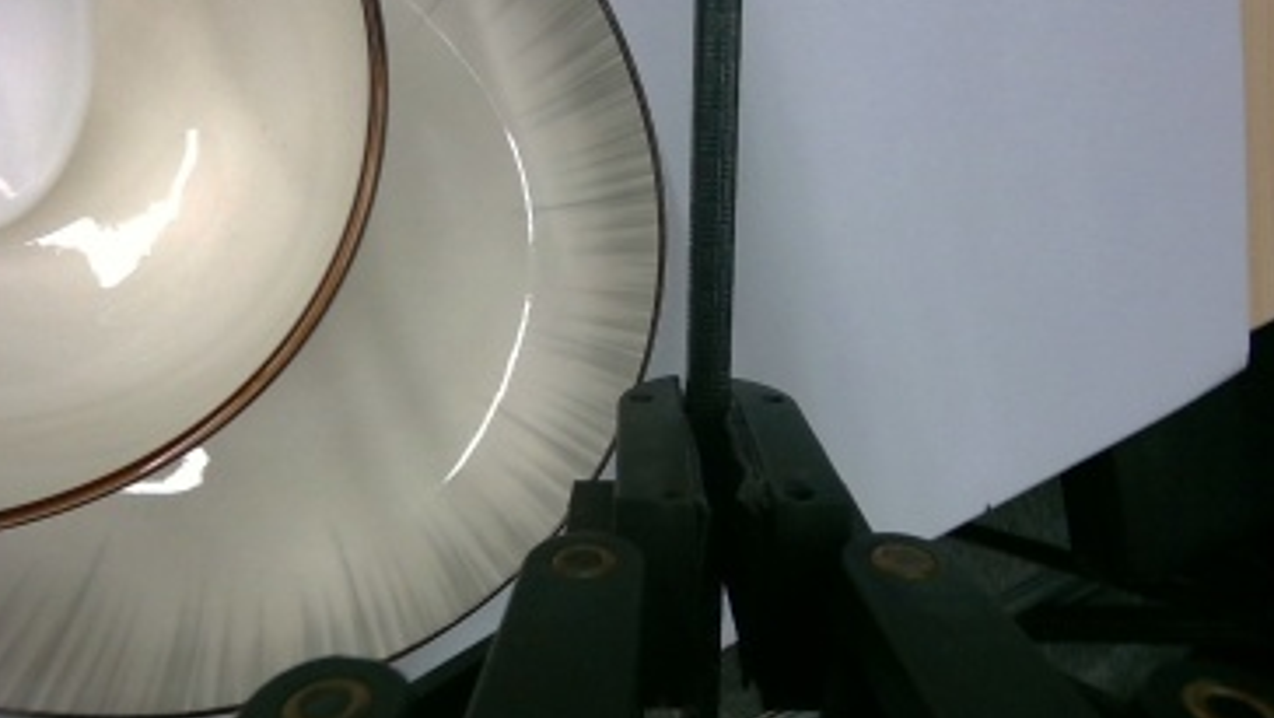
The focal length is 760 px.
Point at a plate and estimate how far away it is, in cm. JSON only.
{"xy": [323, 534], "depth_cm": 16.9}
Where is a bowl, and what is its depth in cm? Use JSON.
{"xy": [110, 309], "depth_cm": 14.0}
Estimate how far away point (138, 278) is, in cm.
14.1
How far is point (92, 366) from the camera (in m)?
0.139
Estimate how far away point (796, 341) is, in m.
0.209
